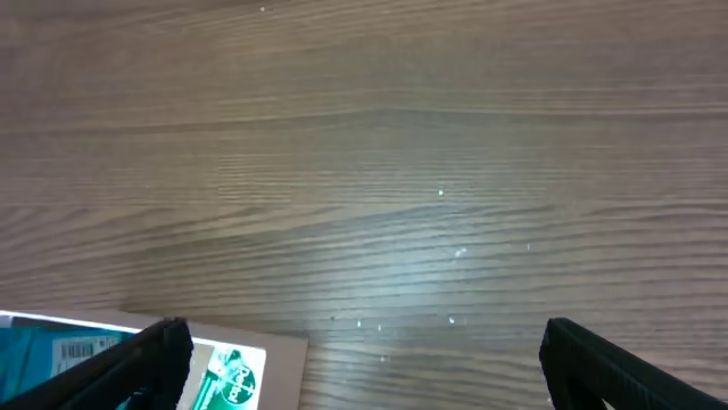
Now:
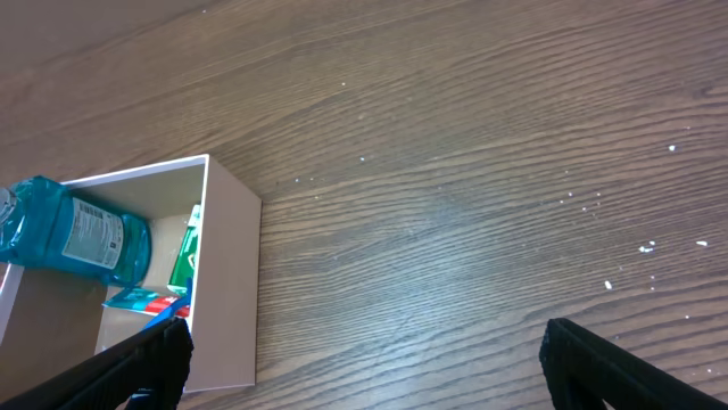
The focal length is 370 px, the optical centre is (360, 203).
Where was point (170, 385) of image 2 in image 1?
on the gripper
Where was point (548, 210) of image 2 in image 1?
out of view
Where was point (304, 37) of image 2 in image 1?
[396, 97]
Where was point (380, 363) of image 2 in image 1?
out of view
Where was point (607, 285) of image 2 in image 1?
out of view
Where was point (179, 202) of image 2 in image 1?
[199, 327]
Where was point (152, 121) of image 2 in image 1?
[173, 163]
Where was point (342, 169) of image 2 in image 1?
[423, 327]
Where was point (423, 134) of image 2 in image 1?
[540, 310]
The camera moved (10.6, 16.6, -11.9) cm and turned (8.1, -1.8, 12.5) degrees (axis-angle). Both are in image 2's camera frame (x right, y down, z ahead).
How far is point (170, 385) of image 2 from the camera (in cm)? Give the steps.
Match in image 1: it moves with the camera, so can't triangulate
Depth ≈ 8.7 cm
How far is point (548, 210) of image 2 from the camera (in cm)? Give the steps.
Match in image 1: out of view, so can't triangulate
Depth ≈ 33.6 cm
